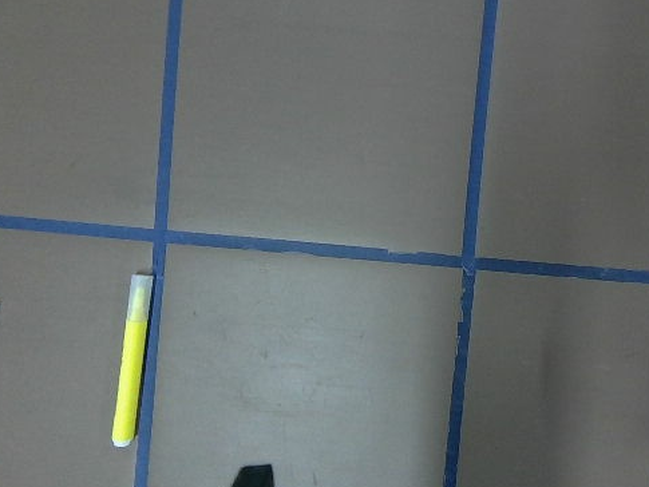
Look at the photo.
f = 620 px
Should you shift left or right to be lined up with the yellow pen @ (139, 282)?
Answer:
Left
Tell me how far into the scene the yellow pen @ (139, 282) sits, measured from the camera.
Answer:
About 0.474 m
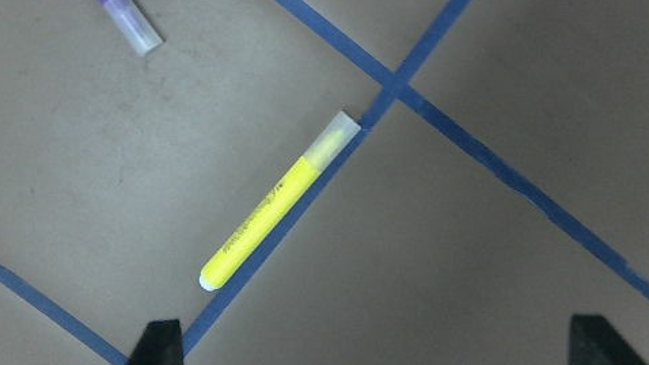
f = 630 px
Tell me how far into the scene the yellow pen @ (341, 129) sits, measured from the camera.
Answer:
About 0.333 m
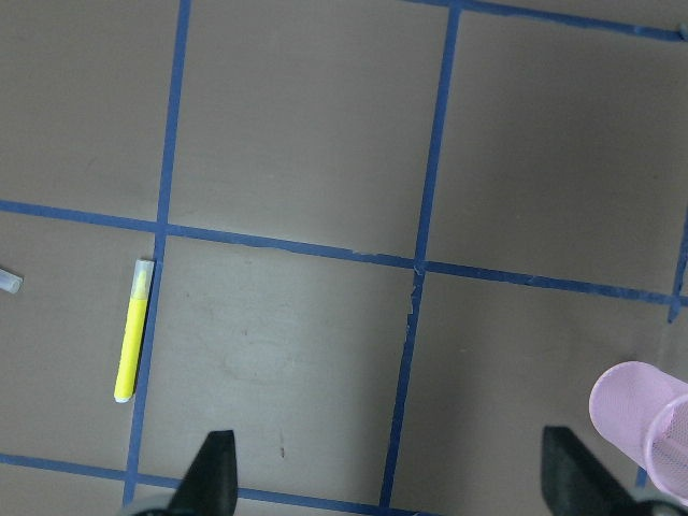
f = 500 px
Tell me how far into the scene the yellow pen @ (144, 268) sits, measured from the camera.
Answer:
About 0.437 m
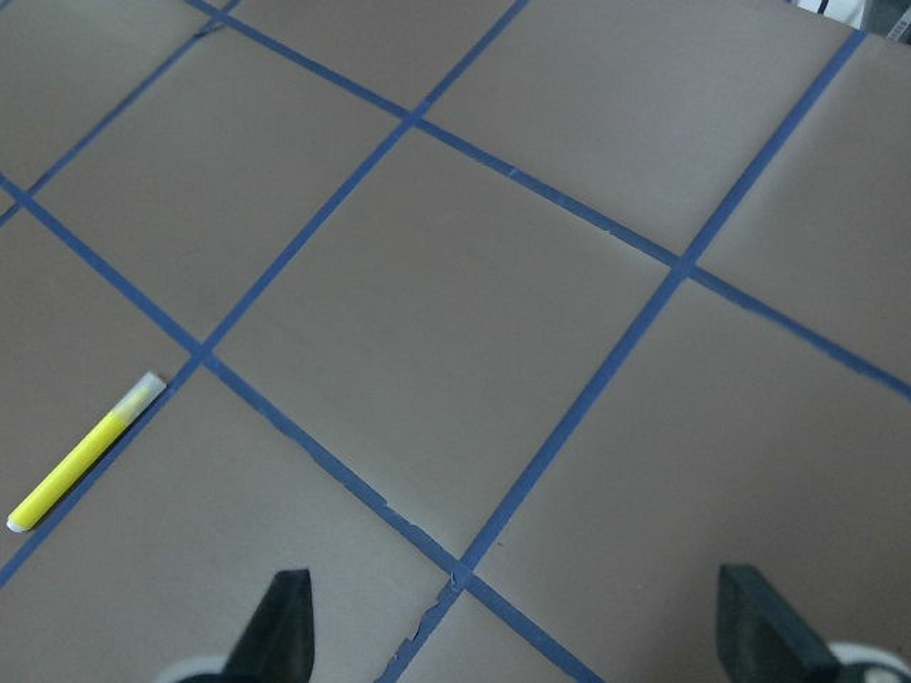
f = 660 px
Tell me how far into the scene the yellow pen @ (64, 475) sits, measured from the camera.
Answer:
About 0.447 m
